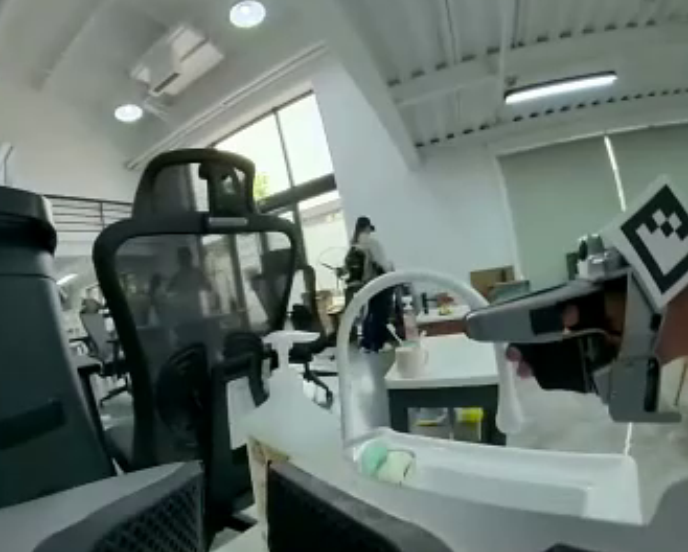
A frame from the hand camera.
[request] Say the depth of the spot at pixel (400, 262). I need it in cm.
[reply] About 498.1 centimeters.
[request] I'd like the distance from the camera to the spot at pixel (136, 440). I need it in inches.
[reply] About 21.4 inches.
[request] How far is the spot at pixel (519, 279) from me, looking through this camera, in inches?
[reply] About 172.8 inches.
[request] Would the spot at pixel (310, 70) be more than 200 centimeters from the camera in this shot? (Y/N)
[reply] Y.
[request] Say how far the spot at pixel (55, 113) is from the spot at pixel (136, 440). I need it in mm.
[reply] About 6948 millimeters.
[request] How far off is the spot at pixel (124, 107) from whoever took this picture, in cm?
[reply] About 480.1 centimeters.
